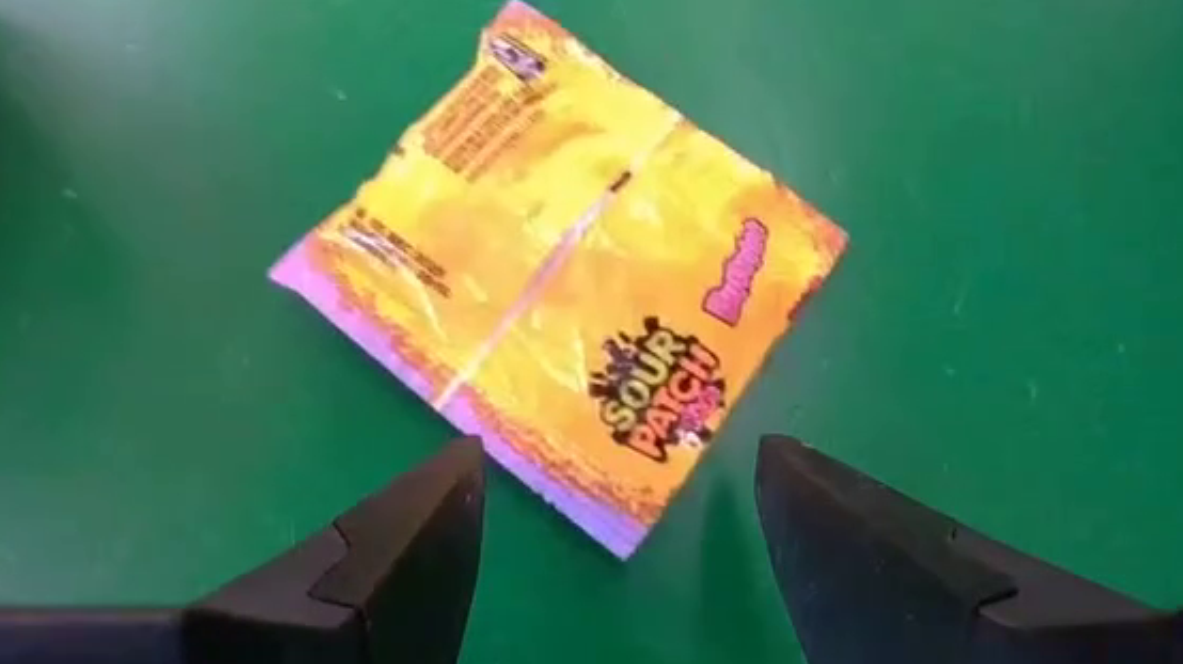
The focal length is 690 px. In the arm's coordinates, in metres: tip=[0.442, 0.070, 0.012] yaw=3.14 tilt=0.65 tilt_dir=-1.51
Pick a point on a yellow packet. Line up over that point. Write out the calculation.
Yellow packet: at (562, 265)
Where the gripper would land: (628, 478)
Error right in the image ≈ -0.011 m
Error up in the image ≈ 0.039 m
Image right, in the arm's axes = (cos(yaw), sin(yaw)) = (cos(3.14), sin(3.14)) = (-1.000, 0.002)
Image up, in the arm's axes = (-sin(yaw), cos(yaw)) = (-0.002, -1.000)
Move = error right × image right + error up × image up = -0.011 × (-1.000, 0.002) + 0.039 × (-0.002, -1.000) = (0.011, -0.039) m
Target = tip + move = (0.442, 0.070) + (0.011, -0.039) = (0.453, 0.031) m
Length of the move = √(0.011² + (-0.039)²) = 0.041 m
Lined up already (within 0.02 m)? 0.041 ≥ 0.02, so no
